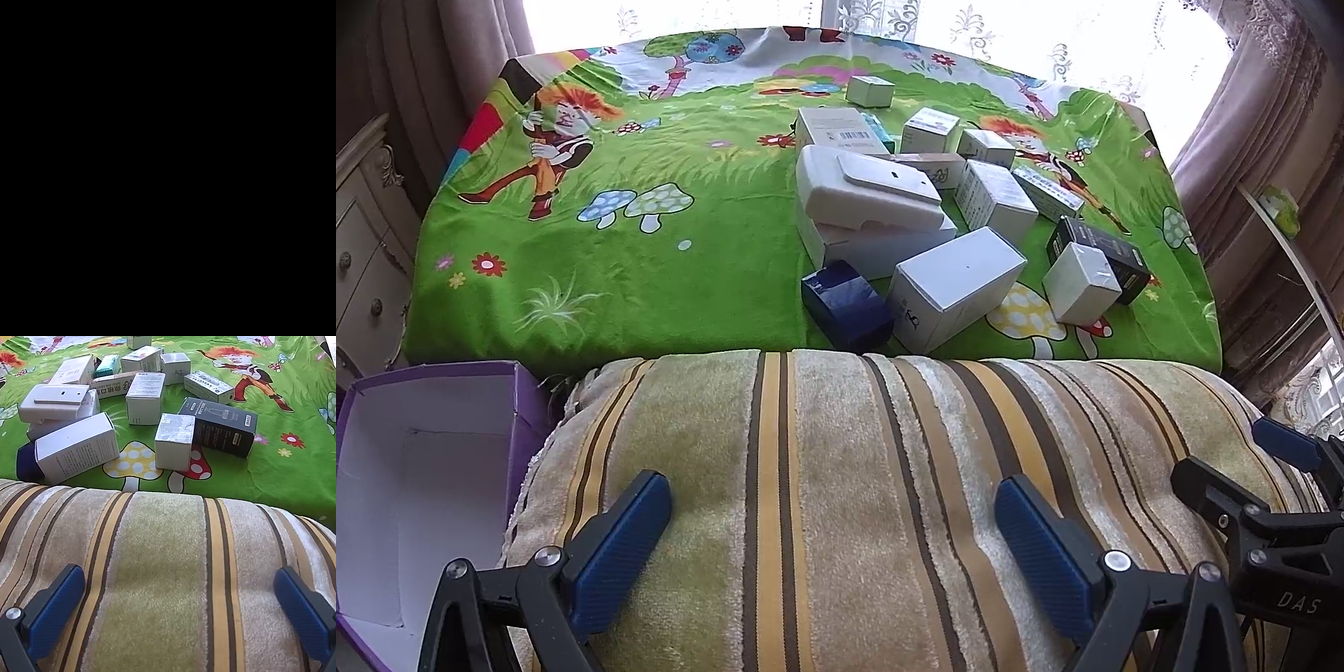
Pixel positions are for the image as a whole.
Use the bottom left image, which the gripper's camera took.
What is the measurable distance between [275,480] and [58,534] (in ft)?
0.700

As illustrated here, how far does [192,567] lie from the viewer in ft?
0.370

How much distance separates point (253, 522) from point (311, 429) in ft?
0.771

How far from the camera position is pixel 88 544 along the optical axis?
0.124 metres

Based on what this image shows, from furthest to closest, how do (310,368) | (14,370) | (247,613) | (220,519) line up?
(14,370), (310,368), (220,519), (247,613)

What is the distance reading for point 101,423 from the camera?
21.3 cm

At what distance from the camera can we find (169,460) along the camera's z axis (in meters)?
0.217

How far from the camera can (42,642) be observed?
65 mm

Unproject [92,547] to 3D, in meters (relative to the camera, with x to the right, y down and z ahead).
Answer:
(-0.043, 0.025, 0.123)

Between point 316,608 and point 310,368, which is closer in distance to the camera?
point 316,608

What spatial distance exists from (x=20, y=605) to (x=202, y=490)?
7.22 inches

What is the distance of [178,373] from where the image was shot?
30.3 cm

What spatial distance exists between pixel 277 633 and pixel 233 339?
599 millimetres

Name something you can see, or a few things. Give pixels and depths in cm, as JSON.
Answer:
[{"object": "flat white case", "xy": [52, 399], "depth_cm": 21.6}, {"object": "small white cube-shaped box", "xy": [174, 441], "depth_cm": 19.4}, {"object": "teal box", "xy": [106, 365], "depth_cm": 31.4}, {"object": "black box", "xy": [222, 426], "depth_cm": 21.5}, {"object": "long white box", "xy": [77, 449], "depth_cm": 20.4}, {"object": "tall white box", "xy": [144, 398], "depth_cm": 23.5}]

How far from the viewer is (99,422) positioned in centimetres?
21.4

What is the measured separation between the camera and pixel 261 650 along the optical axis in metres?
0.079

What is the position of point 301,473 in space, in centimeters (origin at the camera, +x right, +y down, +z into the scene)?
(15.5, -3.5, 22.8)
